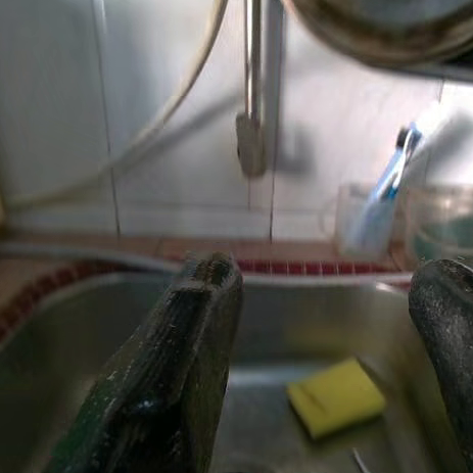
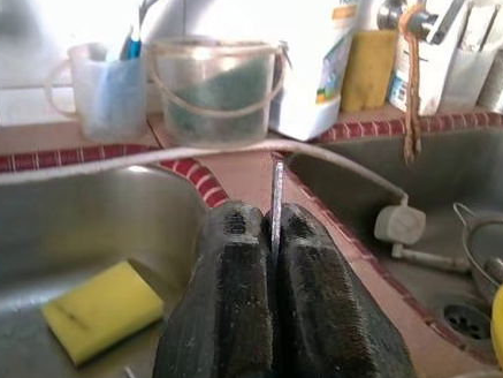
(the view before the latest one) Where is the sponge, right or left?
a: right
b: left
a

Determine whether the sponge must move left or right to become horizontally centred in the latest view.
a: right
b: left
a

